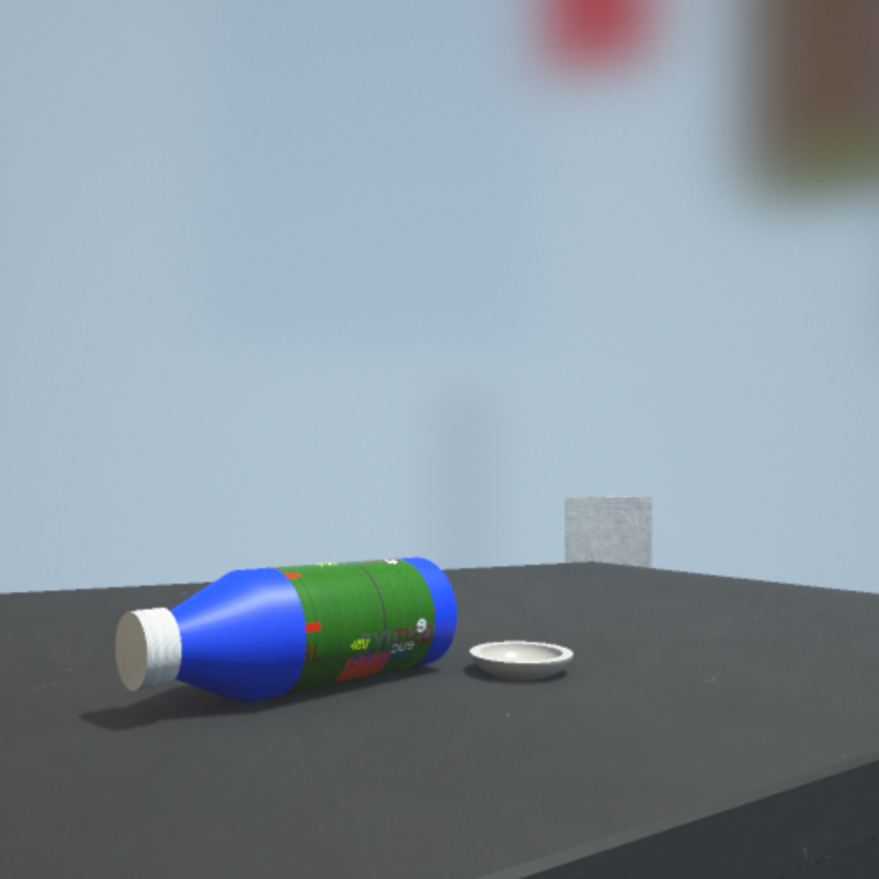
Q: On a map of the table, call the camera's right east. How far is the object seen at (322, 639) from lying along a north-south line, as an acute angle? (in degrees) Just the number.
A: 45
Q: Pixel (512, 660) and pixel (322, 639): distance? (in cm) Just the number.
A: 9.5
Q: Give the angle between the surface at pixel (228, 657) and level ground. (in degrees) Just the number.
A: 80
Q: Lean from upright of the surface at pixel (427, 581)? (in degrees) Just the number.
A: 41
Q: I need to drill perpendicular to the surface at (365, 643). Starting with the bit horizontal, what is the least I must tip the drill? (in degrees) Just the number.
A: 12
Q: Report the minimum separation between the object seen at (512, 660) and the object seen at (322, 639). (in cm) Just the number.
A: 1.0
